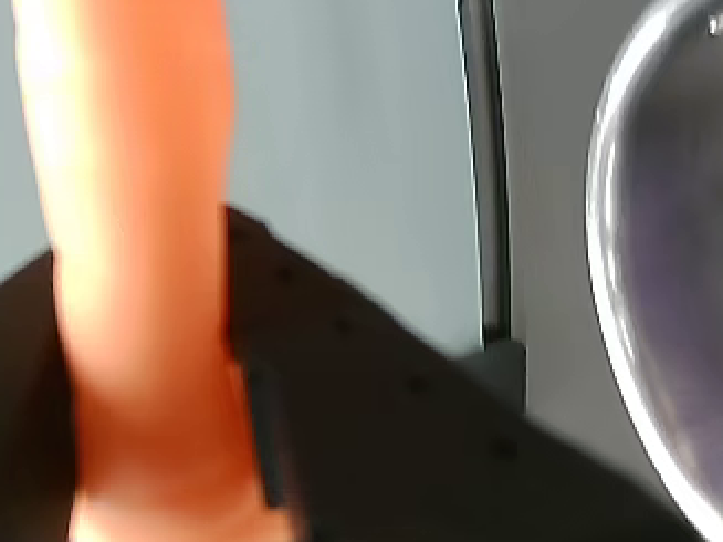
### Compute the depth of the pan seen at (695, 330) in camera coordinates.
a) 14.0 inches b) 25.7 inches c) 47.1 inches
a

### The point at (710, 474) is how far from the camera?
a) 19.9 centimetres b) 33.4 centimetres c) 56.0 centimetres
b

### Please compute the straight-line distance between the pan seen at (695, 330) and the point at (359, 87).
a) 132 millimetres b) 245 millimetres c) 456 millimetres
b

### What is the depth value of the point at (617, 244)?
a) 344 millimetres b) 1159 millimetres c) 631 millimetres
a

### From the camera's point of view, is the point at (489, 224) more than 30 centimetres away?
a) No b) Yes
b

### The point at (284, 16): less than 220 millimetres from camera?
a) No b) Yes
a

